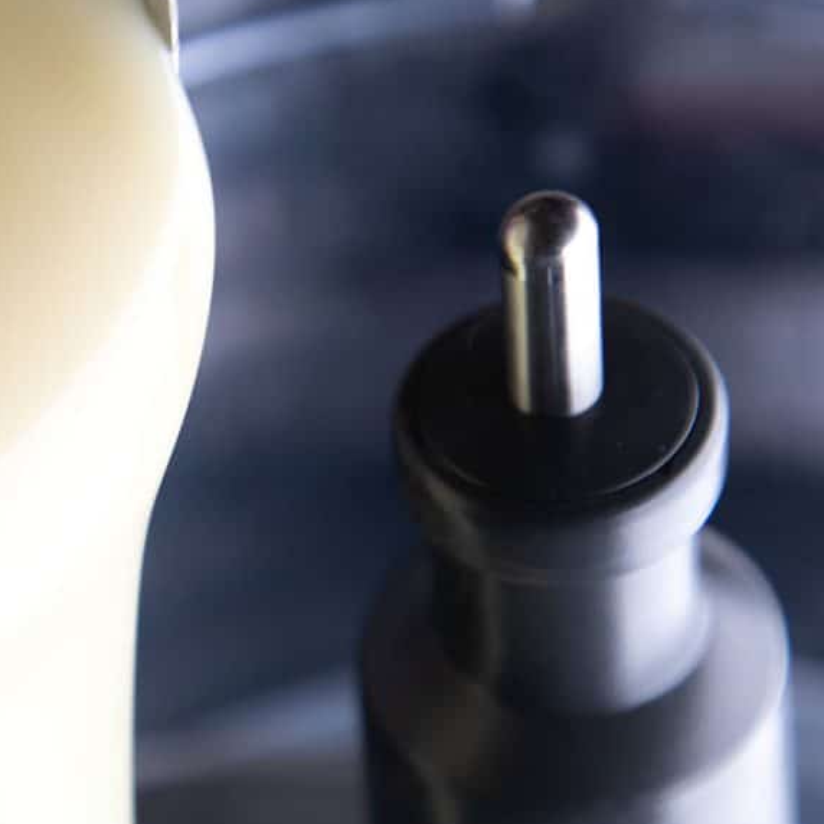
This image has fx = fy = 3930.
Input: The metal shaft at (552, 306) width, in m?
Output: 0.009 m.
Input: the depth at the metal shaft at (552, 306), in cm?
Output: 35.4 cm.
